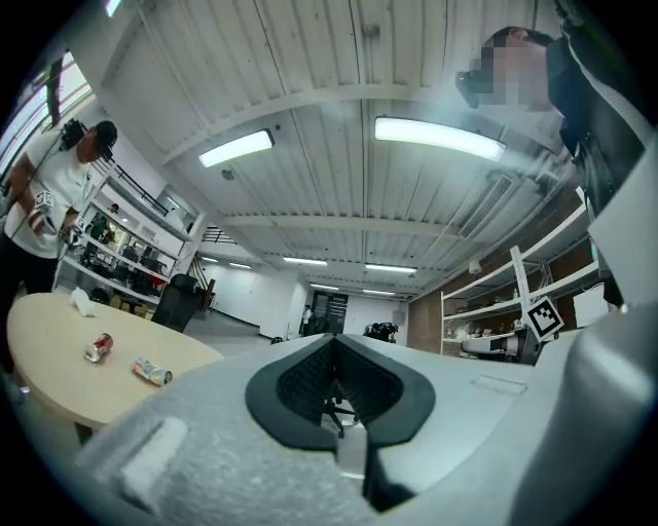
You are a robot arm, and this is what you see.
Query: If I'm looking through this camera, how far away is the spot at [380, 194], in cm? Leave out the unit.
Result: 210.7
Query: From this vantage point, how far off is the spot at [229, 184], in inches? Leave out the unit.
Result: 91.1
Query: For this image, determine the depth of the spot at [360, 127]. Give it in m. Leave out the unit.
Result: 1.310
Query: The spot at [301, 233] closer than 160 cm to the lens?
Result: no
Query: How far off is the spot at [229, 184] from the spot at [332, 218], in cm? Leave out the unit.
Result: 196.1
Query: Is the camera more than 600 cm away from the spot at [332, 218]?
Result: no
